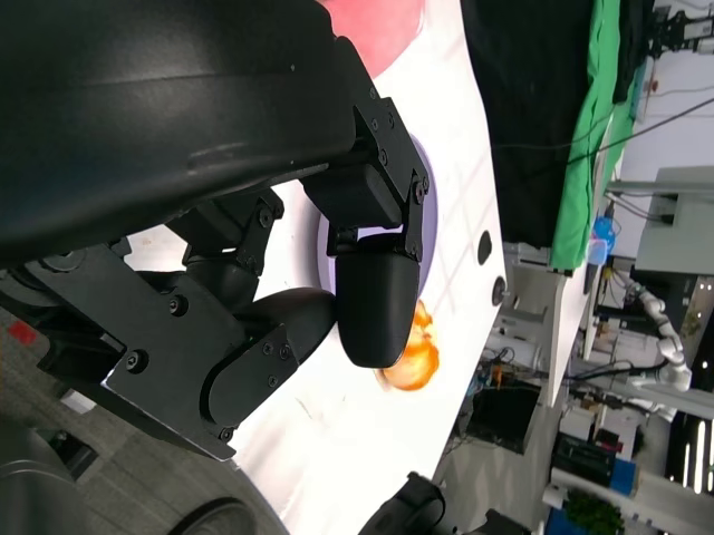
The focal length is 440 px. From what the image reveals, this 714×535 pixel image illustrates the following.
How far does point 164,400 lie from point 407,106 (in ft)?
1.379

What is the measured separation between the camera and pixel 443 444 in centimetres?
73.7

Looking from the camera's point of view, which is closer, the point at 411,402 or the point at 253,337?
the point at 253,337

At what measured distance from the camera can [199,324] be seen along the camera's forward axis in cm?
9.3

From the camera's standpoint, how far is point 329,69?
0.278 feet

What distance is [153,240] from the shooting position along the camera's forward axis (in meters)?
0.240

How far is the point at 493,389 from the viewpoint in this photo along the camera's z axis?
2622mm

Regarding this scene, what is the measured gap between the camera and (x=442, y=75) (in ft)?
1.646

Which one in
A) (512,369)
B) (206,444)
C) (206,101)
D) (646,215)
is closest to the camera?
(206,101)

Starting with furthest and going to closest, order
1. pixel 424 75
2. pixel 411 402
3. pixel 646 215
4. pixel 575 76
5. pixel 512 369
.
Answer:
pixel 512 369, pixel 646 215, pixel 575 76, pixel 411 402, pixel 424 75

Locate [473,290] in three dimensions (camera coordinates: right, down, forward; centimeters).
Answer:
(18.2, 3.8, 73.0)

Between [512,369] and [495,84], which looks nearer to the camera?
[495,84]

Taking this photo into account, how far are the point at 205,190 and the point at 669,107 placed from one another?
6.492ft

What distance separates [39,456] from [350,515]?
319 mm

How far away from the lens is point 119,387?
0.251ft

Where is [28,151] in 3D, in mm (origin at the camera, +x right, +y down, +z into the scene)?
(-38, -13, 50)

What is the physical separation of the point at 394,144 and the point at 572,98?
2.793 feet

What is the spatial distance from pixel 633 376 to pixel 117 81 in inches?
104.95

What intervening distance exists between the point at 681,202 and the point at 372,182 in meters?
1.649

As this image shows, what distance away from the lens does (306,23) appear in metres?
0.080

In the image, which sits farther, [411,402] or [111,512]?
[111,512]

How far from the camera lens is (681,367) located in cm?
204.5

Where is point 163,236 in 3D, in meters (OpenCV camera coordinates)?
(-0.111, -0.017, 0.245)
